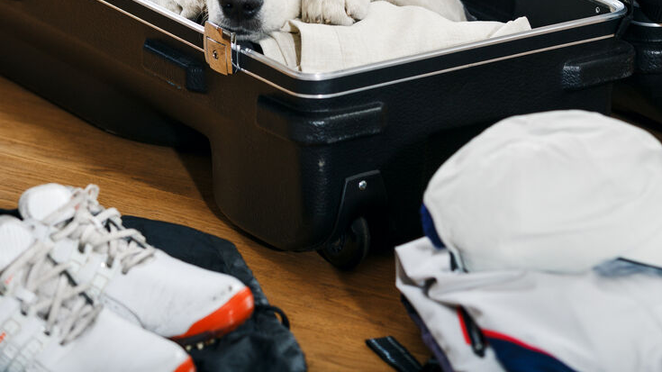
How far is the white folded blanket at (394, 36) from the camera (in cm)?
293.0
